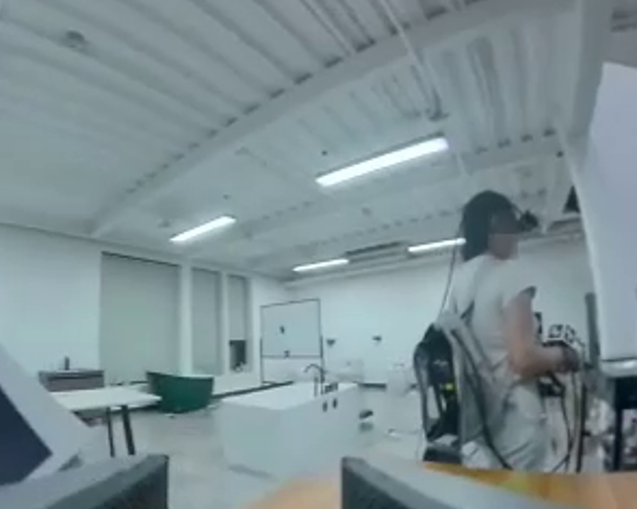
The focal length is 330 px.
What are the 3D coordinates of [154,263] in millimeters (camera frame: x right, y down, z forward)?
(-2474, 97, 4574)

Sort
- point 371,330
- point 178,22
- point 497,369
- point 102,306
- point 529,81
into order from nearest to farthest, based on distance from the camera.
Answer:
point 497,369, point 178,22, point 529,81, point 102,306, point 371,330

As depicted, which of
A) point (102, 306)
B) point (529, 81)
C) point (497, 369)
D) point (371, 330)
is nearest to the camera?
point (497, 369)

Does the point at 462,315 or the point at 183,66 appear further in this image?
the point at 183,66

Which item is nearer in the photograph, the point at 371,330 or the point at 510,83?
the point at 510,83

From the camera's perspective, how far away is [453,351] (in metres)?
1.05

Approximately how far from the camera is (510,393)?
3.152 ft

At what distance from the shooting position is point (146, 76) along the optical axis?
5.879ft

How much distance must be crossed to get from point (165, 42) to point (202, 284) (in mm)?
3944

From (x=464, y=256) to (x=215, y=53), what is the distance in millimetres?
1740

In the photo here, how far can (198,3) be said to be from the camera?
55.28 inches

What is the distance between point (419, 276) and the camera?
5.33m

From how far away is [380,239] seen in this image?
5.24 meters

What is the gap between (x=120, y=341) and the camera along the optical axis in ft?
12.89

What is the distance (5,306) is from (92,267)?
1.28m

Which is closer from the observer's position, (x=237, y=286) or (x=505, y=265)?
(x=505, y=265)

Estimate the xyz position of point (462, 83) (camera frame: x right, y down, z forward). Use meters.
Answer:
(1.098, -1.275, 2.321)

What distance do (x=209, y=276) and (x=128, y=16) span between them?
4.18 meters

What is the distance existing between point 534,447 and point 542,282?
4.80 m

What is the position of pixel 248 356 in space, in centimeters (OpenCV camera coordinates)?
(-117.0, 173.4, 528.4)

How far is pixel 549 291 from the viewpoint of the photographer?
4759 mm

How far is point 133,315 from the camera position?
416.6cm

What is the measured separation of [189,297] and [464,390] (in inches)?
176.90
